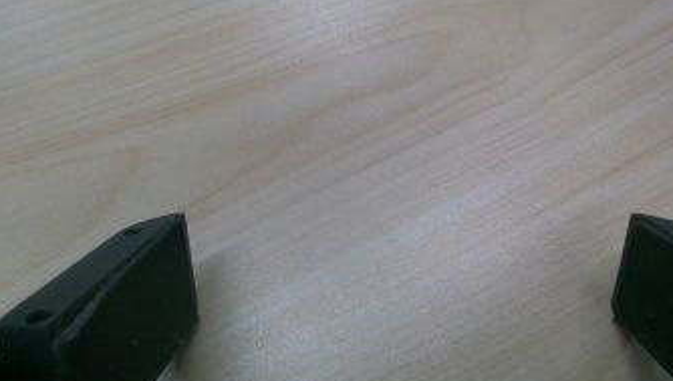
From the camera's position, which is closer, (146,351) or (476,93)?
(146,351)

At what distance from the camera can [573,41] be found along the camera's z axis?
0.135 m

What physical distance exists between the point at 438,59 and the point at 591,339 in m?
0.088

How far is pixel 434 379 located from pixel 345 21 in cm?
11.0

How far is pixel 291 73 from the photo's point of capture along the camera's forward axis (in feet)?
0.437

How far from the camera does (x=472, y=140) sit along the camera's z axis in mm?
120

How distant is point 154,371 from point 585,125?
0.398ft

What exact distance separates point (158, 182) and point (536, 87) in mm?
110

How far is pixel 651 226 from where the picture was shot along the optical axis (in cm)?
7.3

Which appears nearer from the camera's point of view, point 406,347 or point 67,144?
point 406,347

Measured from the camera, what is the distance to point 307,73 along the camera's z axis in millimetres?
133

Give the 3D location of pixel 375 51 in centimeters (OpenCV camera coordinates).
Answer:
(1.2, -4.3, 13.6)

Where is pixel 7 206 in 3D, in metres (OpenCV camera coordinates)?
(-0.085, 0.004, 0.116)

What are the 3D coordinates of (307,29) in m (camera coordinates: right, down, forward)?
(-0.009, -0.051, 0.142)

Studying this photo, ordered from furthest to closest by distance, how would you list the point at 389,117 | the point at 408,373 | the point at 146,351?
the point at 389,117
the point at 408,373
the point at 146,351

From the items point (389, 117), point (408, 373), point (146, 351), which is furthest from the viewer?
point (389, 117)

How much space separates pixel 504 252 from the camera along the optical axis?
0.342ft

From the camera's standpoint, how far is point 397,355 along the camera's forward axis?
0.095 metres

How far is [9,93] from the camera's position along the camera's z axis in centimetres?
13.4

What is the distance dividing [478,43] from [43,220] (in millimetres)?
132

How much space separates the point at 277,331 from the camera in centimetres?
9.8

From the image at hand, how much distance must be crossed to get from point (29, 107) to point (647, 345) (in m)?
0.168

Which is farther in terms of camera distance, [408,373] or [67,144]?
[67,144]
